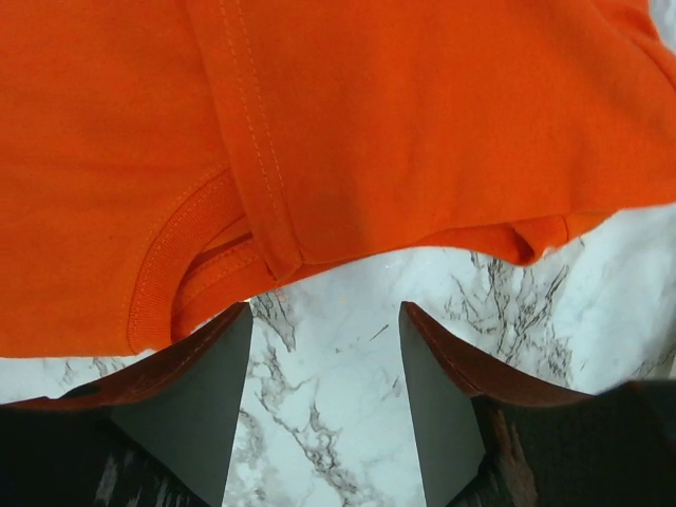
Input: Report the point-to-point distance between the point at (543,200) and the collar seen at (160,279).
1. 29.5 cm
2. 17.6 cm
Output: 2
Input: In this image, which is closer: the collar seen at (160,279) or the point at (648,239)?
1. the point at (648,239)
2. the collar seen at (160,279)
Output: 2
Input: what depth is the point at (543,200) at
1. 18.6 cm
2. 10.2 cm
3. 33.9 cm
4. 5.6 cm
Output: 1
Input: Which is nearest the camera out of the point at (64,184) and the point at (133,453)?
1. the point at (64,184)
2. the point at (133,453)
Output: 2
